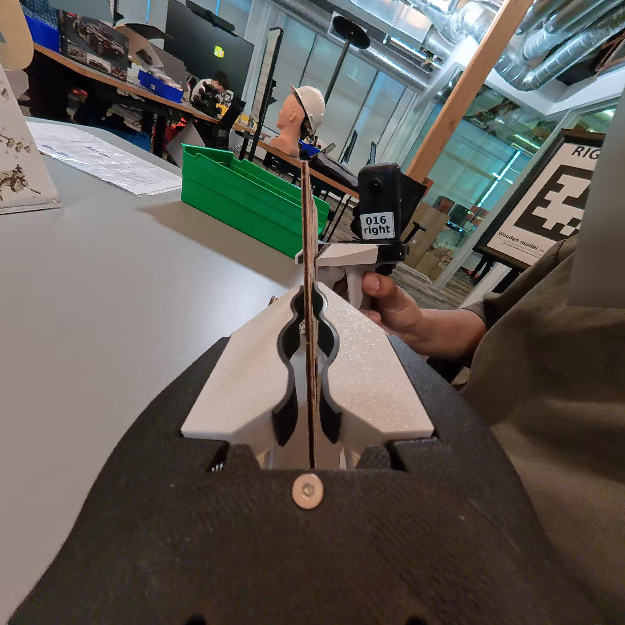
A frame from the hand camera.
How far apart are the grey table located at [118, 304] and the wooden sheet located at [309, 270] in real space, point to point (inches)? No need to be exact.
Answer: Around 9 in.
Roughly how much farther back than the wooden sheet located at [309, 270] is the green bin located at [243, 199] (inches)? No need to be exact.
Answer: Around 15 in.
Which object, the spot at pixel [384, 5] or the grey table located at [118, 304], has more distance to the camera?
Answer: The spot at pixel [384, 5].
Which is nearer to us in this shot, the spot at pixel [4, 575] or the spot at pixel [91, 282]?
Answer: The spot at pixel [4, 575].
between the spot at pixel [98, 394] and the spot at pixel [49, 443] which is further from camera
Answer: The spot at pixel [98, 394].
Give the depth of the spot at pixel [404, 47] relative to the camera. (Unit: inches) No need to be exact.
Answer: Around 173 in.
